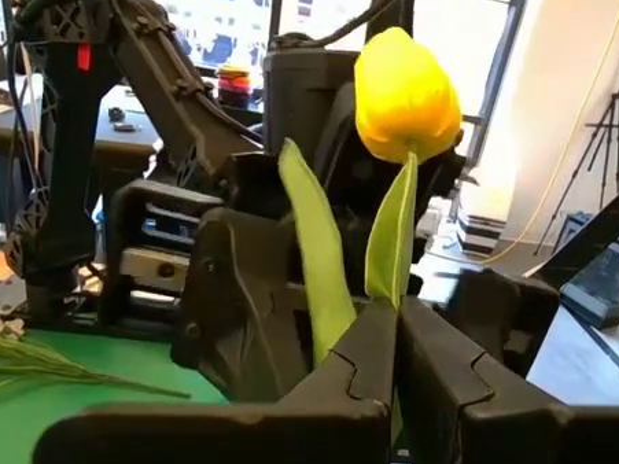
- What distance is the surface at <148, 165> from the camera at?
- Its depth is about 0.99 meters.
- What's the range from the camera to the surface at <608, 308>?
- Estimated at 2.81 meters.
- Not the pixel distance, the real one: how far is the surface at <608, 308> from the surface at <519, 67>?
- Around 1.79 meters.
- Find the depth of the surface at <519, 67>.
- I'd say 3.05 meters.
- Camera-to-surface at <438, 19> range?
- It's about 3.16 meters away.
- Estimate the true distance between the surface at <596, 26> and the surface at <438, 19>.
- Straight line: 1.07 meters.
